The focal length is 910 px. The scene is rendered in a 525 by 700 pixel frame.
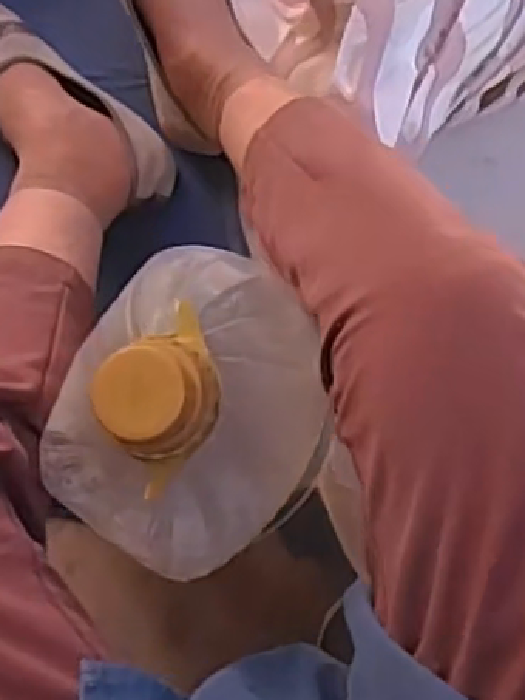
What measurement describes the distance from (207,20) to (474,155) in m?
0.242

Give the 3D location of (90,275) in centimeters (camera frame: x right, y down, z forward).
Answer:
(-11.6, -5.1, 61.9)

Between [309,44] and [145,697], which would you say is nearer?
[145,697]

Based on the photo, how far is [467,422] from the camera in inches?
13.77

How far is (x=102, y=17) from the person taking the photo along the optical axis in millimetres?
764

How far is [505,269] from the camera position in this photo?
365 millimetres

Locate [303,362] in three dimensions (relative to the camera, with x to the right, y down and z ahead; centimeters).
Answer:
(2.1, 0.5, 46.4)

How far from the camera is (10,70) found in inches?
27.24

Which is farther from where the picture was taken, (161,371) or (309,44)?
(309,44)

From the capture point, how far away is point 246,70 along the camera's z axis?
0.646m

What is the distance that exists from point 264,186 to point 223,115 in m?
0.102

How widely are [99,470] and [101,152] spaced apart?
304 mm

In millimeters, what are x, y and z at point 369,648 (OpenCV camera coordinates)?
(48, 133, 417)

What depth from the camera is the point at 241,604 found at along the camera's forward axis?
70.4 centimetres

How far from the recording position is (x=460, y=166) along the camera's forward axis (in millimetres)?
734

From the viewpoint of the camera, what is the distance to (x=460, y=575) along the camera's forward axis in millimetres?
359

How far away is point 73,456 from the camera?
0.464 meters

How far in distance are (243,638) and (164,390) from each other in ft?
1.242

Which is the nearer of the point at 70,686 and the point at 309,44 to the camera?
the point at 70,686

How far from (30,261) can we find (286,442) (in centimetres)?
20.9

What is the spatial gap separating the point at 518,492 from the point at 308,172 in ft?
0.761
